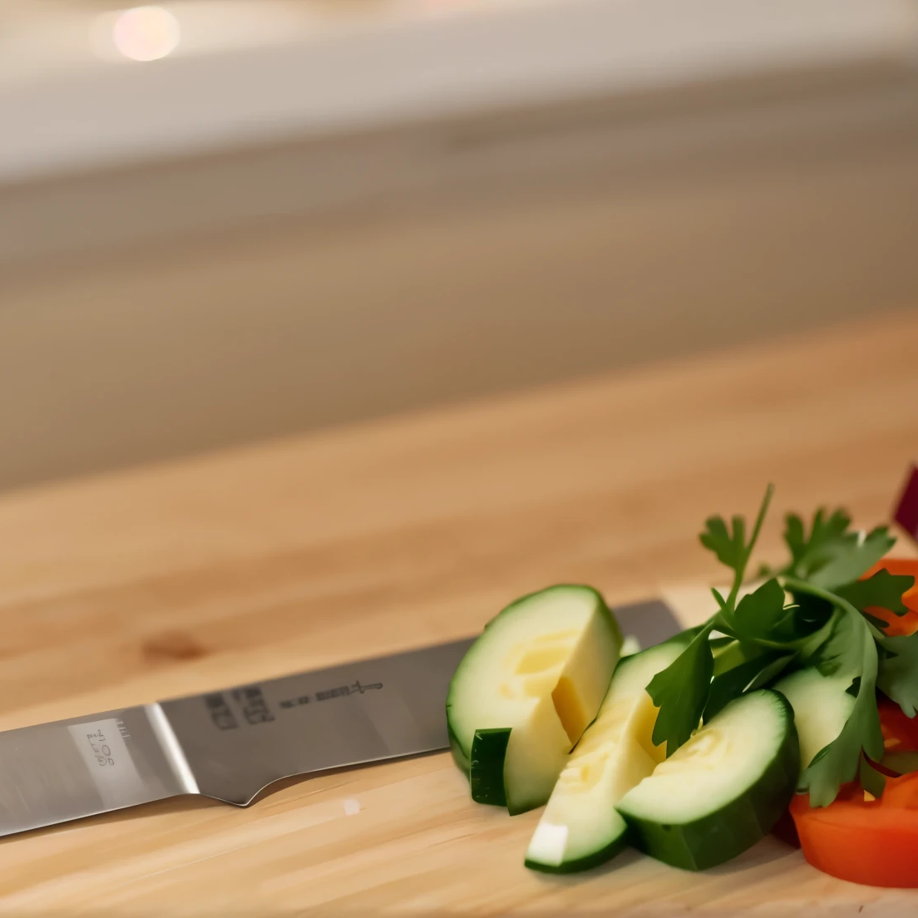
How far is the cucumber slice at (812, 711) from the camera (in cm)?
94.8
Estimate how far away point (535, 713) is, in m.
0.966
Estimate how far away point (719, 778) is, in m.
0.930
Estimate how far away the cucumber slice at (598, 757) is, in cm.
94.8
